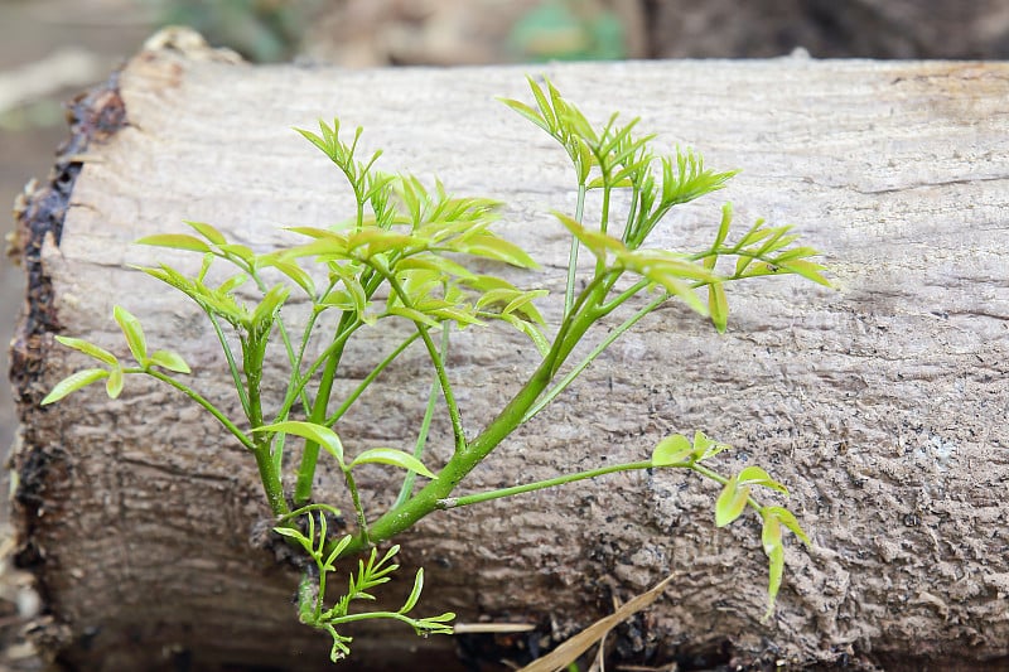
Width of the green stem at 539,486 please. Use cm.
Looks like 0.2 centimeters.
what length is the green leaf at 310,435
Use cm.
About 1.9 centimeters, I think.
Compute the norm of the vector from the green sprout at 439,300 to the green leaf at 310,435. Use cm.
Straight line: 4.4 centimeters.
